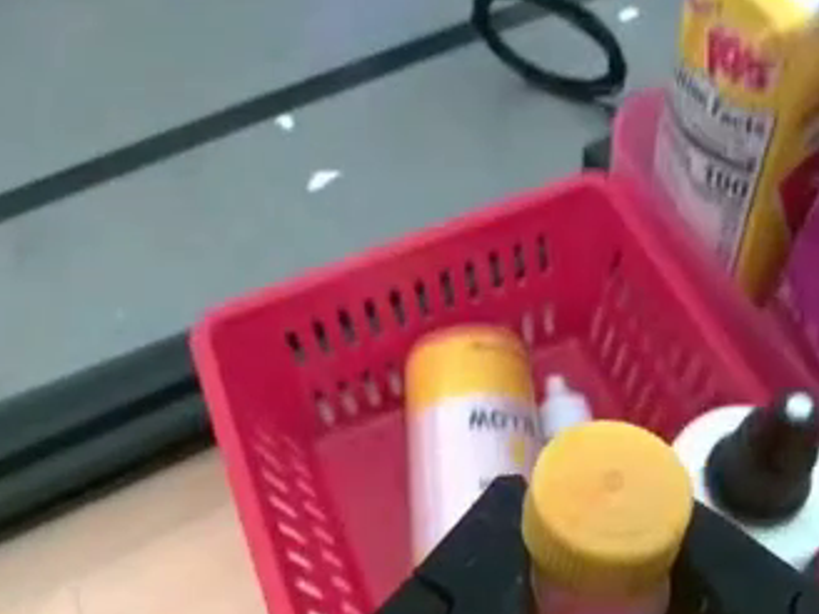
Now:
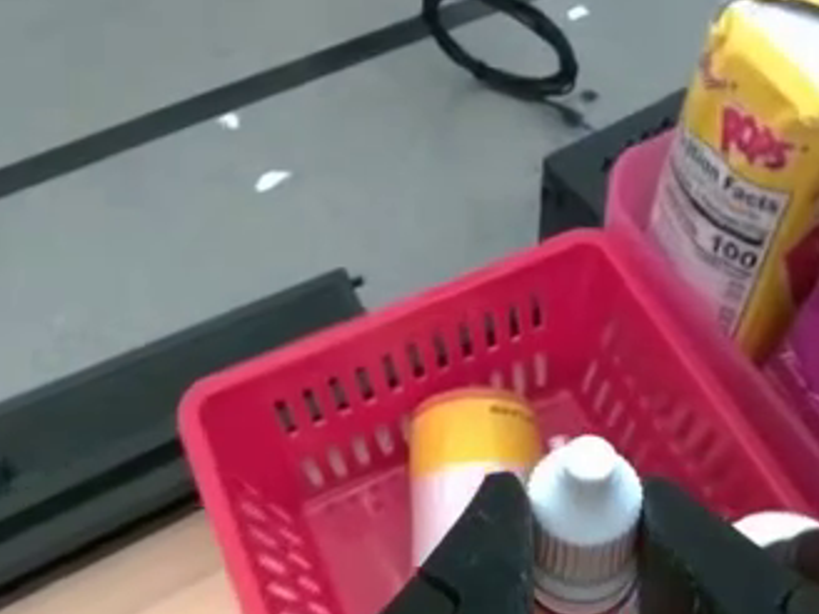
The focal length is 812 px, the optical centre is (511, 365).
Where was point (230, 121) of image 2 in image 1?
[285, 122]
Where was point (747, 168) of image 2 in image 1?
[732, 90]
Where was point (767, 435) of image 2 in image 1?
[760, 365]
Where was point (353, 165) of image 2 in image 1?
[402, 165]
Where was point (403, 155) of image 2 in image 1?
[451, 156]
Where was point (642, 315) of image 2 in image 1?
[642, 253]
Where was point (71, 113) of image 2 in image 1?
[134, 115]
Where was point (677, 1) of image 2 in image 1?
hidden
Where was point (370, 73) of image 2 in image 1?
[421, 75]
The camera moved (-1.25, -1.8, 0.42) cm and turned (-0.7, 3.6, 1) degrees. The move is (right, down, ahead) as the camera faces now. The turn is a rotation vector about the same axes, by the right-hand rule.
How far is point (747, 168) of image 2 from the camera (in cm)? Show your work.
In image 1: (732, 90)
Lens distortion: small
Without the rotation = (732, 90) rotated by (0.7, -3.6, -1) degrees = (674, 80)
Shift in y = 80 - 168 = -88 px
Pixels from centre = 80 - 365 = -285 px
Depth = (focal length × move down - pixels from centre × move ahead) / shift = (812 × (-1.8) - (-285) × 0.42) / (-88) = (-1461.6 - (-119.7)) / (-88) = -1341.9 / (-88) = 15.2 cm
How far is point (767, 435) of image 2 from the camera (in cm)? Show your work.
In image 1: (760, 365)
Lens distortion: small
Without the rotation = (760, 365) rotated by (0.7, -3.6, -1) degrees = (705, 351)
Shift in y = 351 - 435 = -84 px
Pixels from centre = 351 - 365 = -14 px
Depth = (focal length × move down - pixels from centre × move ahead) / shift = (812 × (-1.8) - (-14) × 0.42) / (-84) = (-1461.6 - (-5.88)) / (-84) = -1455.72 / (-84) = 17.3 cm
